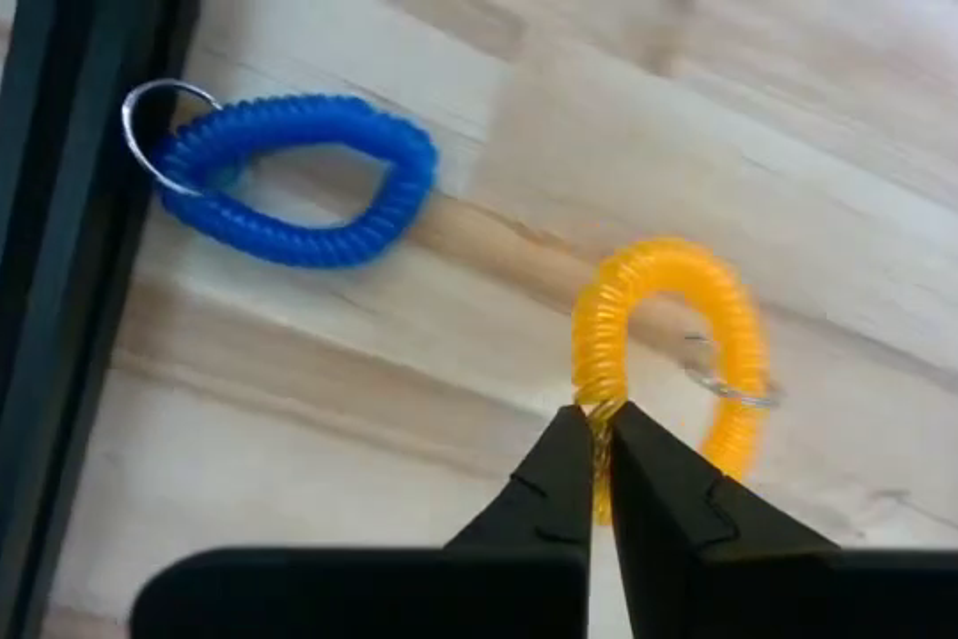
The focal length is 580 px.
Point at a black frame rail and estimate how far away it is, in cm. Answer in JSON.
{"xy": [64, 189], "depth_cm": 11.2}
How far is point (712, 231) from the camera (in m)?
0.14
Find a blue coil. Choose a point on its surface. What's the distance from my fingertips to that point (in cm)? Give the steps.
Where the fingertips would meet: pixel (601, 425), depth ≈ 11.0 cm
Blue coil: pixel (252, 126), depth ≈ 12.2 cm
Ahead = object depth − fingertip depth = 12.2 − 11.0 = 1.2 cm
Right of the fingertips ≈ -7.3 cm
Down from the fingertips ≈ -6.1 cm
Distance = √(ahead² + right² + down²) = √(1.2² + (-7.3)² + (-6.1)²) = 9.6 cm
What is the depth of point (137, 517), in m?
0.15
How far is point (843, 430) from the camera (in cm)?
15.8
